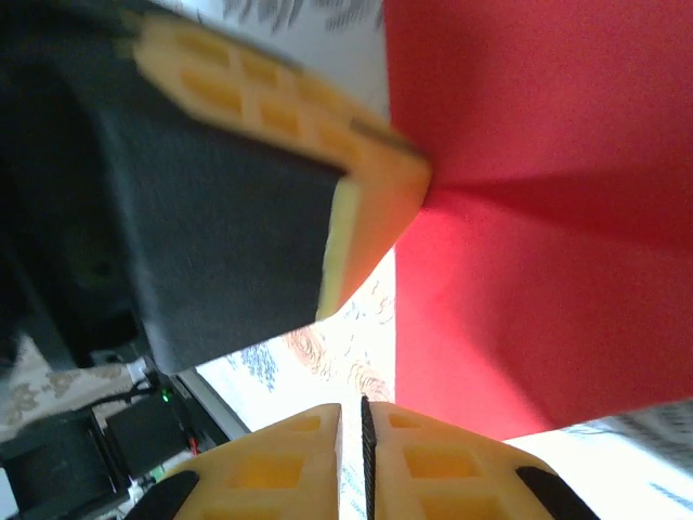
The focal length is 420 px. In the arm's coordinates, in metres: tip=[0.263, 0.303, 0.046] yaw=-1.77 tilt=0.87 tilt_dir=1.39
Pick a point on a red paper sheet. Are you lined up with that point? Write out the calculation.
Red paper sheet: pixel (545, 259)
Going straight down, the gripper lands at: (452, 353)
Error right in the picture ≈ 0.019 m
Error up in the picture ≈ 0.034 m
Picture right, in the arm's axes = (cos(yaw), sin(yaw)) = (cos(-1.77), sin(-1.77)) = (-0.198, -0.980)
Picture up, in the arm's axes = (-sin(yaw), cos(yaw)) = (0.980, -0.198)
Move = error right × picture right + error up × picture up = 0.019 × (-0.198, -0.980) + 0.034 × (0.980, -0.198) = (0.030, -0.025) m
Target = tip + move = (0.263, 0.303) + (0.030, -0.025) = (0.293, 0.278) m
Length of the move = √(0.030² + (-0.025)²) = 0.039 m
Lined up (within 0.02 m)? 0.039 ≥ 0.02, so no
